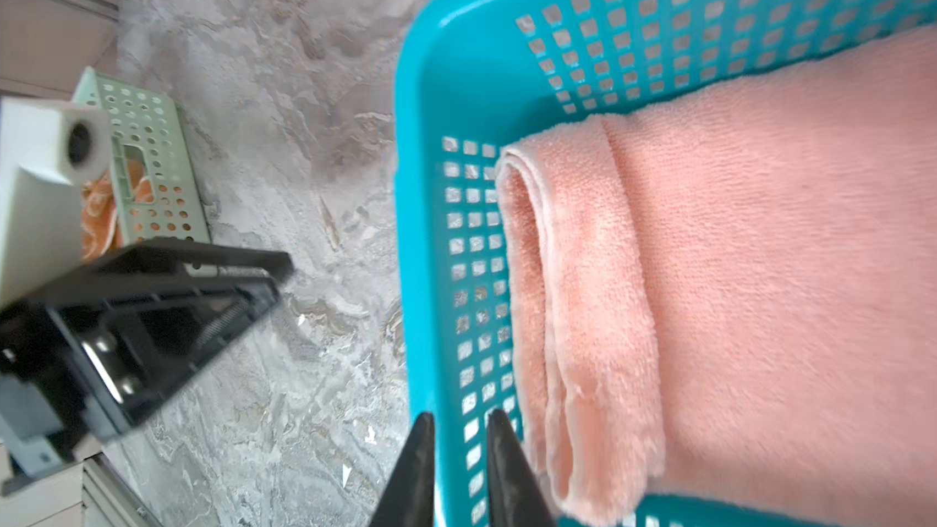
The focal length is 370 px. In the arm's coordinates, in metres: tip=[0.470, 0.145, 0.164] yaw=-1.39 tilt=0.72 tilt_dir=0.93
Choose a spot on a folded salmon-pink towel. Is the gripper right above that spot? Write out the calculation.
Folded salmon-pink towel: at (785, 269)
Where the gripper would land: (563, 336)
Offset right in the image ≈ 0.091 m
Offset up in the image ≈ 0.032 m
Image right, in the arm's axes = (cos(yaw), sin(yaw)) = (cos(-1.39), sin(-1.39)) = (0.180, -0.984)
Image up, in the arm's axes = (-sin(yaw), cos(yaw)) = (0.984, 0.180)
Move = offset right × image right + offset up × image up = 0.091 × (0.180, -0.984) + 0.032 × (0.984, 0.180) = (0.048, -0.084) m
New position = tip + move = (0.470, 0.145) + (0.048, -0.084) = (0.518, 0.061) m
Distance to move = √(0.048² + (-0.084)²) = 0.097 m
Lined up (within 0.02 m)? 0.097 ≥ 0.02, so no
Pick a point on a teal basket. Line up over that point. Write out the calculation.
Teal basket: at (420, 184)
Where the gripper would land: (563, 336)
Offset right in the image ≈ -0.040 m
Offset up in the image ≈ 0.067 m
Image right, in the arm's axes = (cos(yaw), sin(yaw)) = (cos(-1.39), sin(-1.39)) = (0.180, -0.984)
Image up, in the arm's axes = (-sin(yaw), cos(yaw)) = (0.984, 0.180)
Move = offset right × image right + offset up × image up = -0.040 × (0.180, -0.984) + 0.067 × (0.984, 0.180) = (0.059, 0.051) m
New position = tip + move = (0.470, 0.145) + (0.059, 0.051) = (0.529, 0.196) m
Distance to move = √(0.059² + 0.051²) = 0.078 m
Lined up already (within 0.02 m)? 0.078 ≥ 0.02, so no
